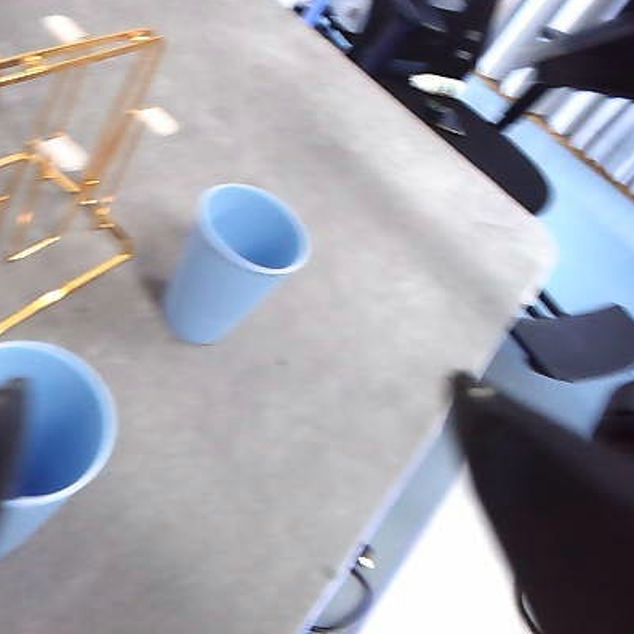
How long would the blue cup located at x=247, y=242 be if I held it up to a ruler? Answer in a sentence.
A ruler laid along the blue cup located at x=247, y=242 would read about 12.2 cm.
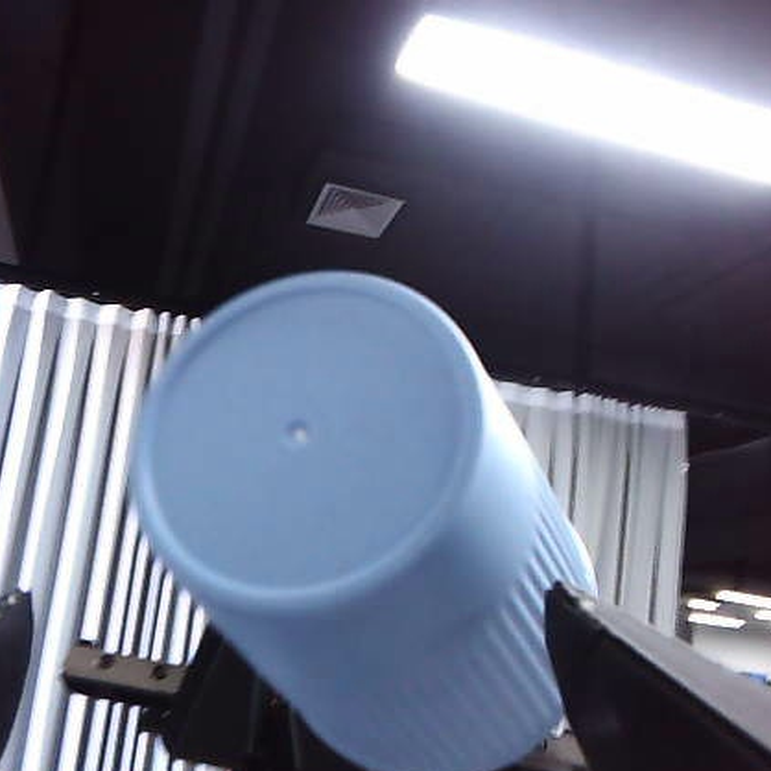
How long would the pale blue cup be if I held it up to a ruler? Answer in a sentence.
A ruler laid along the pale blue cup would read about 10.8 cm.
